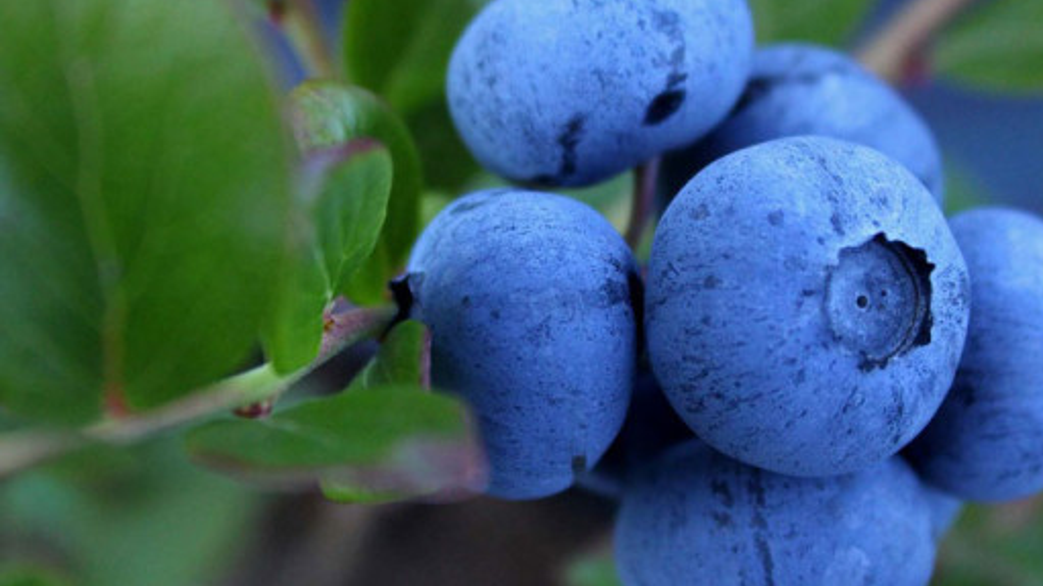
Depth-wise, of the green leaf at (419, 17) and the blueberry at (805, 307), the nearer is the blueberry.
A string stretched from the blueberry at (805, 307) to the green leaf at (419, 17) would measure 0.035 meters.
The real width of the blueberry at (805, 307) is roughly 0.013 meters.
